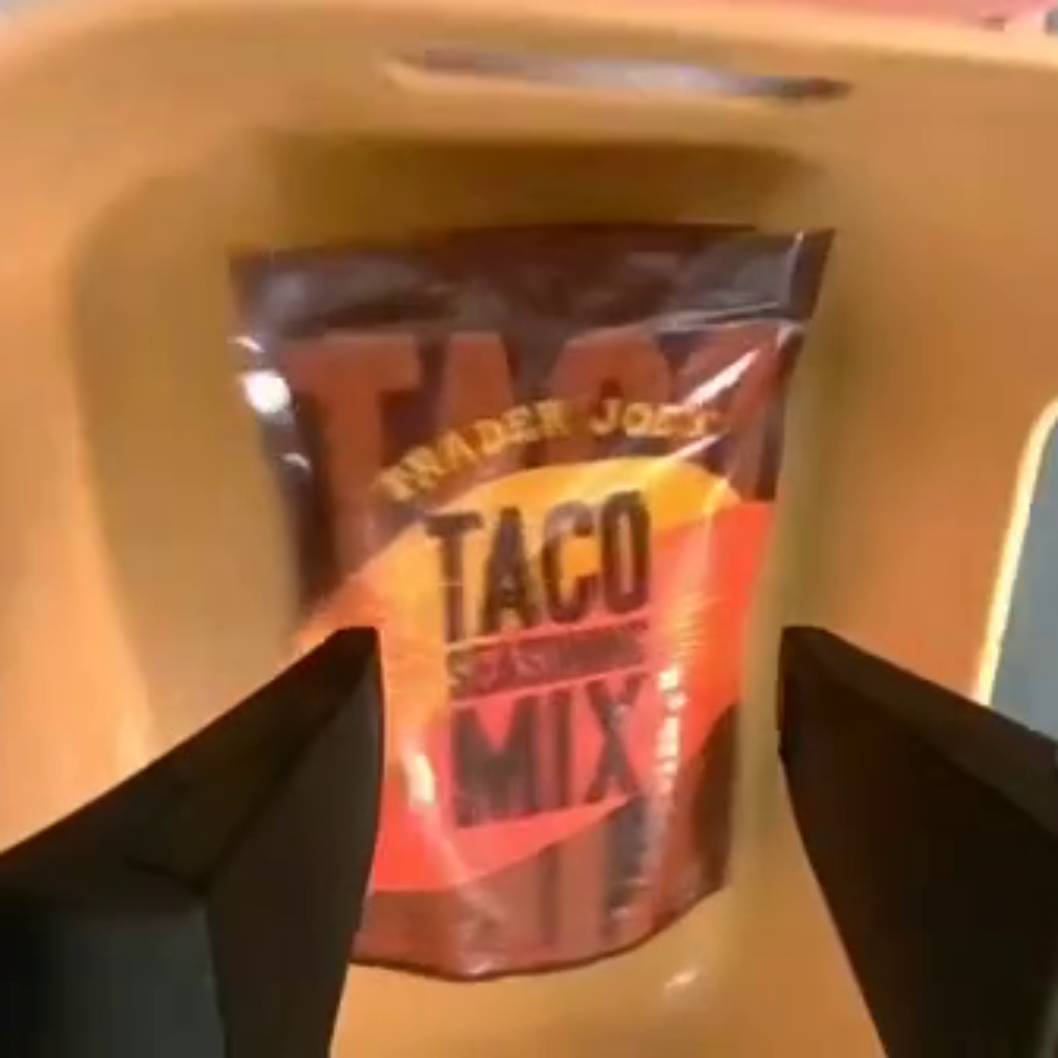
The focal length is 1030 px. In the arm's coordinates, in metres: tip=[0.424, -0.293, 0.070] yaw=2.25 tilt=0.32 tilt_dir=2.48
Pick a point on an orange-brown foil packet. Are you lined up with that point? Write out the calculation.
Orange-brown foil packet: at (514, 379)
Where the gripper would land: (489, 558)
Error right in the picture ~ 0.004 m
Error up in the picture ~ 0.025 m
Picture right, in the arm's axes = (cos(yaw), sin(yaw)) = (cos(2.25), sin(2.25)) = (-0.628, 0.778)
Picture up, in the arm's axes = (-sin(yaw), cos(yaw)) = (-0.778, -0.628)
Move = error right * picture right + error up * picture up = 0.004 * (-0.628, 0.778) + 0.025 * (-0.778, -0.628) = (-0.022, -0.013) m
Target = tip + move = (0.424, -0.293) + (-0.022, -0.013) = (0.402, -0.306) m
Length of the move = sqrt((-0.022)**2 + (-0.013)**2) = 0.026 m
Lined up (within 0.02 m)? 0.026 >= 0.02, so no
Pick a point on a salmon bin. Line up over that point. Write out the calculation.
Salmon bin: at (11, 511)
Where the gripper would land: (489, 558)
Error right in the picture ~ -0.060 m
Error up in the picture ~ 0.012 m
Picture right, in the arm's axes = (cos(yaw), sin(yaw)) = (cos(2.25), sin(2.25)) = (-0.628, 0.778)
Picture up, in the arm's axes = (-sin(yaw), cos(yaw)) = (-0.778, -0.628)
Move = error right * picture right + error up * picture up = -0.060 * (-0.628, 0.778) + 0.012 * (-0.778, -0.628) = (0.028, -0.054) m
Target = tip + move = (0.424, -0.293) + (0.028, -0.054) = (0.452, -0.347) m
Length of the move = sqrt(0.028**2 + (-0.054)**2) = 0.061 m
Lined up already (within 0.02 m)? 0.061 >= 0.02, so no
